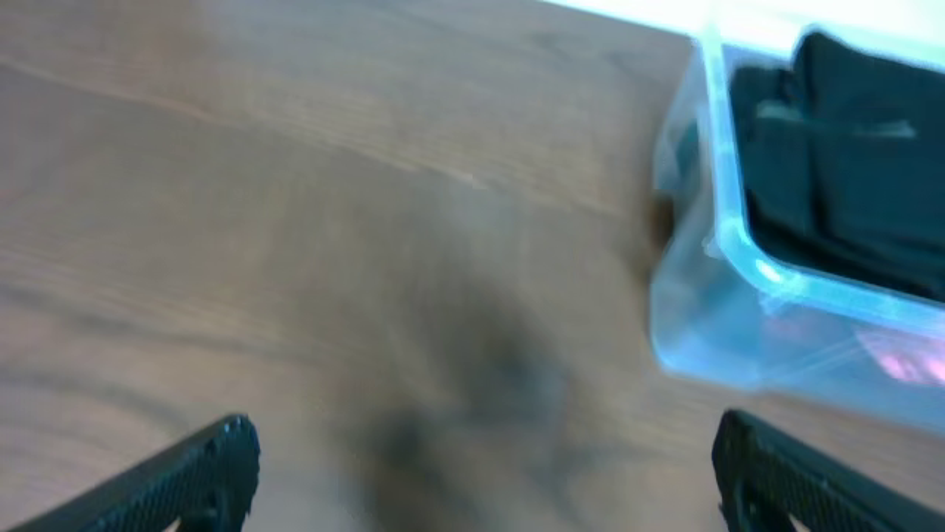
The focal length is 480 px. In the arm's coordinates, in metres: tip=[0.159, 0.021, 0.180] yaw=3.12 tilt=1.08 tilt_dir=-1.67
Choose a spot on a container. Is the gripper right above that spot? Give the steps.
Container: at (772, 325)
Where the gripper would land: below the picture
Offset right in the picture: about 0.174 m
Offset up in the picture: about 0.094 m
Picture right, in the arm's axes = (cos(yaw), sin(yaw)) = (cos(3.12), sin(3.12)) = (-1.000, 0.022)
Picture up, in the arm's axes = (-sin(yaw), cos(yaw)) = (-0.022, -1.000)
Move = offset right * picture right + offset up * picture up = 0.174 * (-1.000, 0.022) + 0.094 * (-0.022, -1.000) = (-0.176, -0.090) m
Target = tip + move = (0.159, 0.021) + (-0.176, -0.090) = (-0.017, -0.069) m
Distance to move = sqrt((-0.176)^2 + (-0.090)^2) = 0.198 m
Lined up (within 0.02 m)? 0.198 >= 0.02, so no
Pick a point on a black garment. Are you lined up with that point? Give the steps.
Black garment: at (837, 117)
Where the gripper would land: below the picture
Offset right in the picture: about 0.219 m
Offset up in the picture: about 0.204 m
Picture right, in the arm's axes = (cos(yaw), sin(yaw)) = (cos(3.12), sin(3.12)) = (-1.000, 0.022)
Picture up, in the arm's axes = (-sin(yaw), cos(yaw)) = (-0.022, -1.000)
Move = offset right * picture right + offset up * picture up = 0.219 * (-1.000, 0.022) + 0.204 * (-0.022, -1.000) = (-0.223, -0.199) m
Target = tip + move = (0.159, 0.021) + (-0.223, -0.199) = (-0.064, -0.178) m
Distance to move = sqrt((-0.223)^2 + (-0.199)^2) = 0.299 m
Lined up (within 0.02 m)? 0.299 >= 0.02, so no
